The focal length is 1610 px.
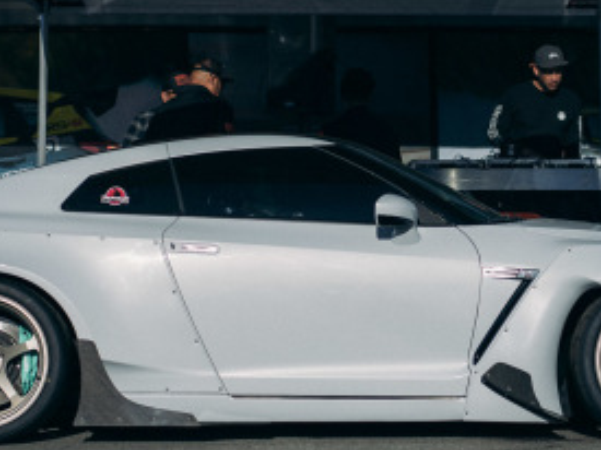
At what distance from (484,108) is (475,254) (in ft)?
33.3

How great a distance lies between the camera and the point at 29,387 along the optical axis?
6618 mm

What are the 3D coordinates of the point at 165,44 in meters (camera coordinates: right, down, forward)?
(-1.37, -1.83, 16.25)

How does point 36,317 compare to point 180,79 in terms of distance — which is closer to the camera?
point 36,317

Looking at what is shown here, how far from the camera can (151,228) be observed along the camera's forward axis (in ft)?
21.8

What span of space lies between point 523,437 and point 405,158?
980 centimetres

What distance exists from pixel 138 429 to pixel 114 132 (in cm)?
910

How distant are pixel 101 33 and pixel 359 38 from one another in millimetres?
2616

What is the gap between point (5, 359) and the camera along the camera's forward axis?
21.8 ft

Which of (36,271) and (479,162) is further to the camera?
(479,162)

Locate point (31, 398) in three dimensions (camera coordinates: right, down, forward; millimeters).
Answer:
(-1088, 702, 6568)

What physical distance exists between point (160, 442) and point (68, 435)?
44cm

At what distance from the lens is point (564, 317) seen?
21.3 feet

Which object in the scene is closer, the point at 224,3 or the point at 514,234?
the point at 514,234

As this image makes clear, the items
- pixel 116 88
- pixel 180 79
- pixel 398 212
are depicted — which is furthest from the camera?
pixel 116 88

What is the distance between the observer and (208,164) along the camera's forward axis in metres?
6.82

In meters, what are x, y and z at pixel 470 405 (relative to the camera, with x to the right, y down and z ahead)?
(0.68, 0.72, 6.43)

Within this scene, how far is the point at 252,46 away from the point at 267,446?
9861 millimetres

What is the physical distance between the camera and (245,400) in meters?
6.45

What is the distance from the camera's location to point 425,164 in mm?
11063

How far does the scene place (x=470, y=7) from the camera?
38.6 feet

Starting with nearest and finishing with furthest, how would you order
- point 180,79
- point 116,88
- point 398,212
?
point 398,212, point 180,79, point 116,88

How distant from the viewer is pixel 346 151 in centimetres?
694
